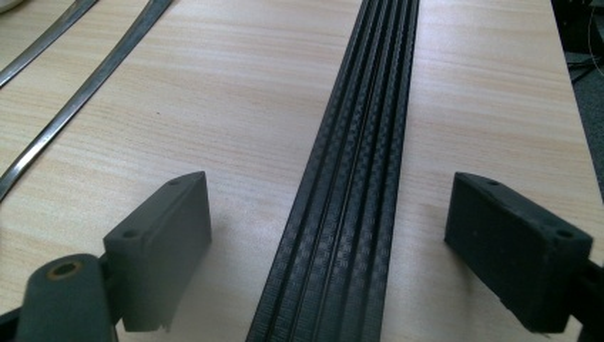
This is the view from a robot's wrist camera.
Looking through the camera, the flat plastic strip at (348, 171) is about 11.3 centimetres away.
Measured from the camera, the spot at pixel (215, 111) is 12.9 centimetres away.
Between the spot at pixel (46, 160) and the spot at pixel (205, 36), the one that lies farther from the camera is the spot at pixel (205, 36).
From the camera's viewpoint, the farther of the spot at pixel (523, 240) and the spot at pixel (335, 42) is the spot at pixel (335, 42).
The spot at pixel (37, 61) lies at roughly 14.4 centimetres from the camera.
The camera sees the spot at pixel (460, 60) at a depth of 14.4 centimetres.
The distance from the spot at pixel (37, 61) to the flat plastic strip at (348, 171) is 15.3 centimetres.
